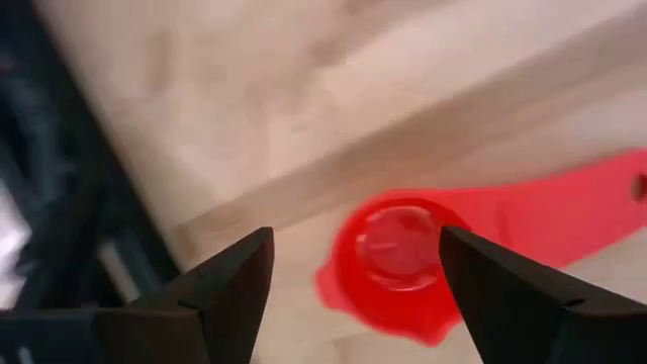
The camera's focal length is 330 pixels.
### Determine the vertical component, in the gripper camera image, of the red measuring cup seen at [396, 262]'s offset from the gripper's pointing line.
3.1 centimeters down

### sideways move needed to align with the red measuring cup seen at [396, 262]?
2.3 centimeters to the right

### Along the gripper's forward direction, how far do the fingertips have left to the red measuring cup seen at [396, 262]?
Approx. 3.5 centimeters

